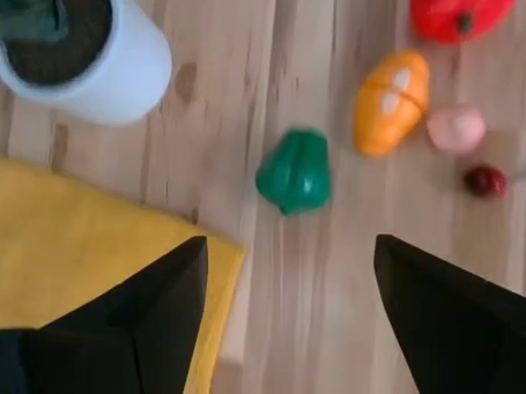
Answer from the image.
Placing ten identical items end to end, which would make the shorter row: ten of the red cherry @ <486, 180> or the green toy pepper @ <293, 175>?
The red cherry.

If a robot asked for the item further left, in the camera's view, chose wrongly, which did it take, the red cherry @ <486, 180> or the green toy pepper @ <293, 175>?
The red cherry.

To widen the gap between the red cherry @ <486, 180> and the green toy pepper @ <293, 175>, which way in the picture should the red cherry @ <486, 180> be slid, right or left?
Right.

